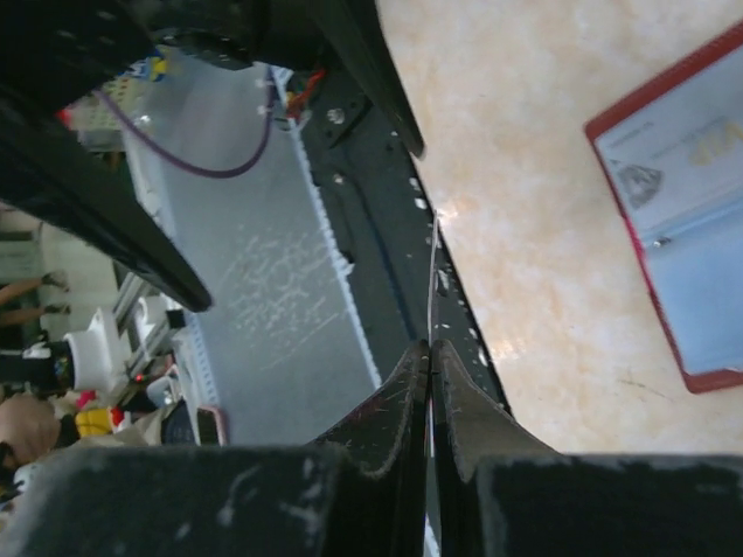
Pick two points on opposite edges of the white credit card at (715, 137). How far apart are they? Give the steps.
True size ~ 5.9 cm
Endpoints: (686, 80), (742, 189)
Size in pixels = sqrt((742 - 686)**2 + (189 - 80)**2) = 123 px
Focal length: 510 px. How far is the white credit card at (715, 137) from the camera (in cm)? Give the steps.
Depth = focal length * true size / size in pixels = 510 * 5.9 / 123 = 24.5 cm
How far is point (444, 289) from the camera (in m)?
0.382
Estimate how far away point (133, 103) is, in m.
0.814
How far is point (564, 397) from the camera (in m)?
0.319
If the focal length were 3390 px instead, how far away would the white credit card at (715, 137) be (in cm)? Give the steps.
Depth = focal length * true size / size in pixels = 3390 * 5.9 / 123 = 162.6 cm
